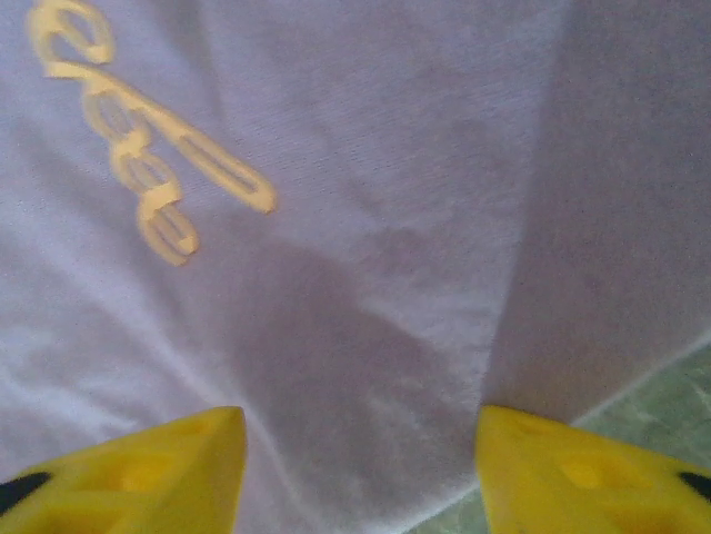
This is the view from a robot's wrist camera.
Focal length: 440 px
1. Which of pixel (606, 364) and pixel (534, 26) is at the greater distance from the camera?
pixel (606, 364)
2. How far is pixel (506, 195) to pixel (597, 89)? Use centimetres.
2.3
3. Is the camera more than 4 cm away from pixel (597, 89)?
yep
